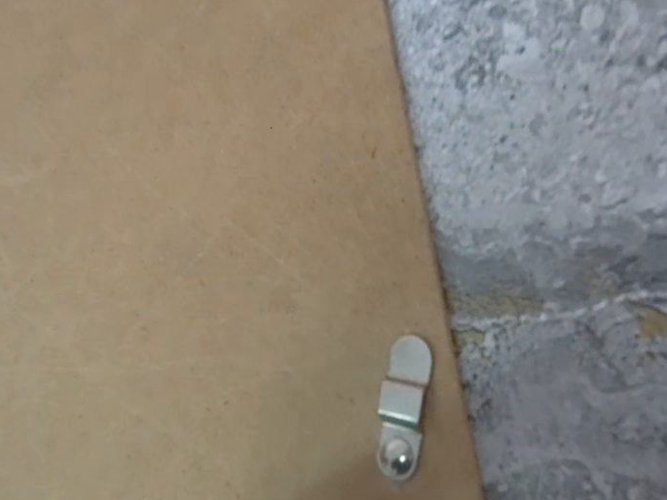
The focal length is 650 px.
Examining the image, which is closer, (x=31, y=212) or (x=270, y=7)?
(x=270, y=7)

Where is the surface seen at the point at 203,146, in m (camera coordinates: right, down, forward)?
(-0.026, -0.019, 0.137)

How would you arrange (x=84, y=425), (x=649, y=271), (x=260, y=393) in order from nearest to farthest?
(x=649, y=271)
(x=260, y=393)
(x=84, y=425)

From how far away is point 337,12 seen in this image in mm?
125

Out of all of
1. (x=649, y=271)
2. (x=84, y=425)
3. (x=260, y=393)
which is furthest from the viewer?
(x=84, y=425)

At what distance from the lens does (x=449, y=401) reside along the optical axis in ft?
0.349

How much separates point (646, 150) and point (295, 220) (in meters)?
0.063

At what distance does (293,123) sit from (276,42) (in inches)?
0.62

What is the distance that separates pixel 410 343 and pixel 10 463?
0.334ft

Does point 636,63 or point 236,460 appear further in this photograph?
point 236,460

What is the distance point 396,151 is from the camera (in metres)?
0.116

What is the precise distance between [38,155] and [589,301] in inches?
4.95

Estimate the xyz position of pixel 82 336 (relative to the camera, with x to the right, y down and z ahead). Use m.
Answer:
(-0.054, 0.018, 0.147)

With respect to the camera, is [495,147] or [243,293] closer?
[495,147]

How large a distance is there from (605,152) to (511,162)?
1.5 cm

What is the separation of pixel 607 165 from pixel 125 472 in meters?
0.110

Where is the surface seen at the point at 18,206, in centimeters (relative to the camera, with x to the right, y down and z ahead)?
(-7.2, -0.9, 16.0)

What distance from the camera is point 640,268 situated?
96mm

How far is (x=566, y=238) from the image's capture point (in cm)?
10.1

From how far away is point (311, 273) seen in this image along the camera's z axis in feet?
0.401

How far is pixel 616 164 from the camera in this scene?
0.324ft

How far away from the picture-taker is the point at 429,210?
0.113m

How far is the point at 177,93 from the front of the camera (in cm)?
14.1
